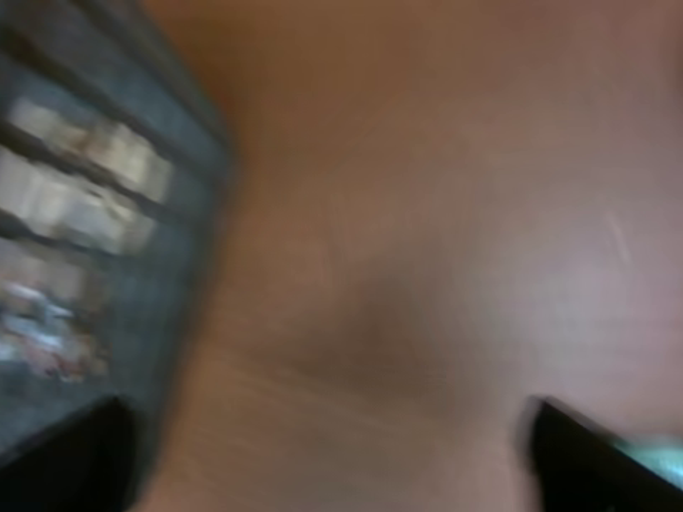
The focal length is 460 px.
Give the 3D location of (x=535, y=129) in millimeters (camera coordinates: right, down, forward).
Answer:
(149, -98, 364)

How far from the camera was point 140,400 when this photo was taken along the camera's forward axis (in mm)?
320

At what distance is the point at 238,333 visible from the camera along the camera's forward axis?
39.6cm

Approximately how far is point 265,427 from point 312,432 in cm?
4.0

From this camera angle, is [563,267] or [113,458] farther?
[563,267]

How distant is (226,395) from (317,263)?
137 millimetres

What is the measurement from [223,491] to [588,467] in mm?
371

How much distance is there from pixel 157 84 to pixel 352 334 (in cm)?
22.7

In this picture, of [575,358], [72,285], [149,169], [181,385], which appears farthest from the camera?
[181,385]

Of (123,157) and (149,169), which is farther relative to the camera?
(149,169)

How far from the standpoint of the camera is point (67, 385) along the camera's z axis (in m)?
0.251

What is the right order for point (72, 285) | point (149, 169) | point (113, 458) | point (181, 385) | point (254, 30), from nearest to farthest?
point (113, 458), point (72, 285), point (149, 169), point (181, 385), point (254, 30)

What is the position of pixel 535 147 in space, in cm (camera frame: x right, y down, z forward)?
(14.8, -8.3, 36.2)

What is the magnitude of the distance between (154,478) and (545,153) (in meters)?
0.420

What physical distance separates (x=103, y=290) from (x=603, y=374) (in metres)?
0.331

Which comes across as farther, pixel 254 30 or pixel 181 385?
pixel 254 30

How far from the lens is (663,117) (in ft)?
1.127

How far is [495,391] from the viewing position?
1.121 ft

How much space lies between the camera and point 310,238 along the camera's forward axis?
39.4 cm

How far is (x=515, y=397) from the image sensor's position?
0.338m

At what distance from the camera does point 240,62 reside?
0.441 metres

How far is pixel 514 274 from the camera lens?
351 mm

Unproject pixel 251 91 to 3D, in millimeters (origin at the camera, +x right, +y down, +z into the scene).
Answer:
(-85, -154, 432)
